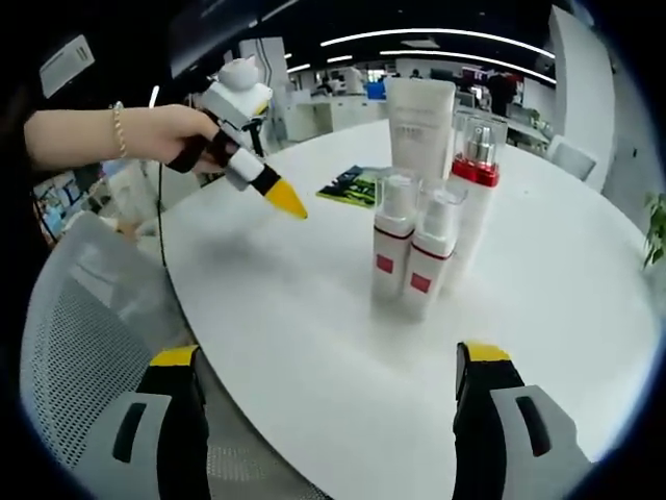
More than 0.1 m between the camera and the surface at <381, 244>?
yep
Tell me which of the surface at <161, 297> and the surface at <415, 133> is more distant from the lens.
the surface at <161, 297>
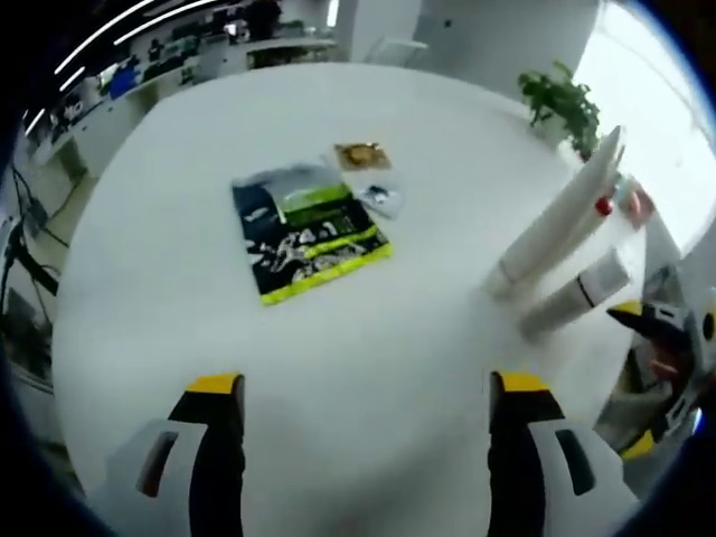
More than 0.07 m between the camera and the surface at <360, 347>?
yep
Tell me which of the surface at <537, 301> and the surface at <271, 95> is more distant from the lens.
the surface at <271, 95>
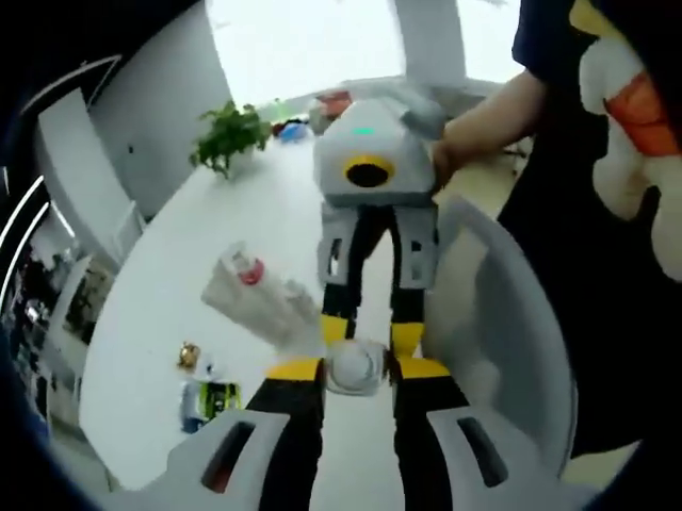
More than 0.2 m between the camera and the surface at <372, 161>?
nope
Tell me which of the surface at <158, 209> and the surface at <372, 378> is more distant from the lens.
the surface at <158, 209>
